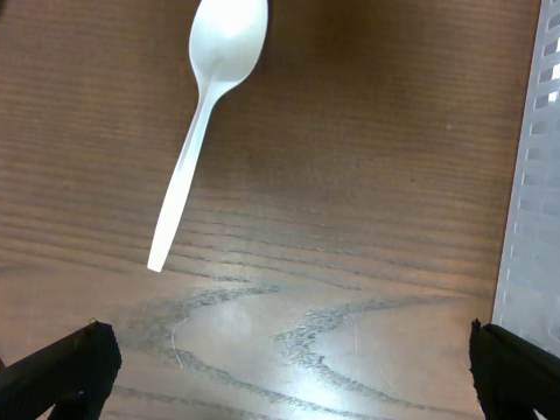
Q: How far left/right must the TCP travel to sit in line with the spoon at (229, 28) (cm)? Tell me briefly.
A: 3.1 centimeters left or so.
Q: From where this photo was taken, how far away is the spoon at (229, 28) (cm)? Tell me briefly.
A: It's 19.8 centimeters away.
Q: Say whether I should move up or down, in my camera's view, to point at the spoon at (229, 28). Tell me briefly.
A: Up, in the camera frame.
